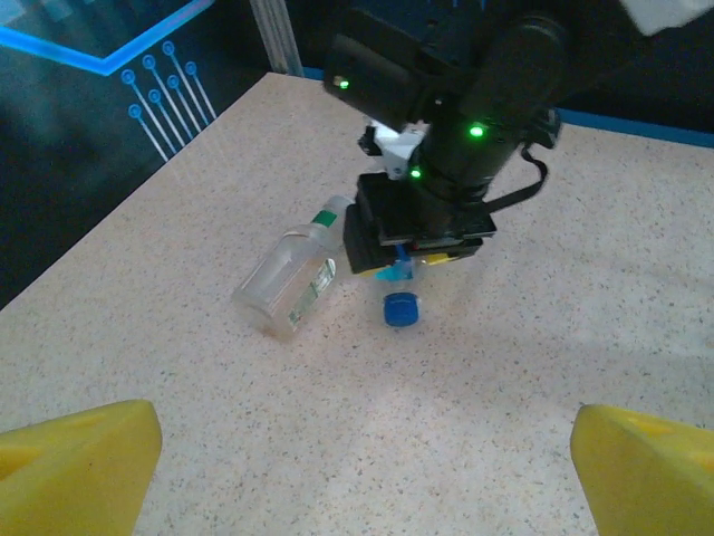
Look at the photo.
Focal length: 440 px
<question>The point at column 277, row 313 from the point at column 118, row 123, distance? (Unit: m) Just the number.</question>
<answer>0.377</answer>
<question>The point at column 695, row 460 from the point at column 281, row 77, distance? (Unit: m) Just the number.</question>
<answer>0.779</answer>
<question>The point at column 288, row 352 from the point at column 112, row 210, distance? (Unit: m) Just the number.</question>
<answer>0.362</answer>
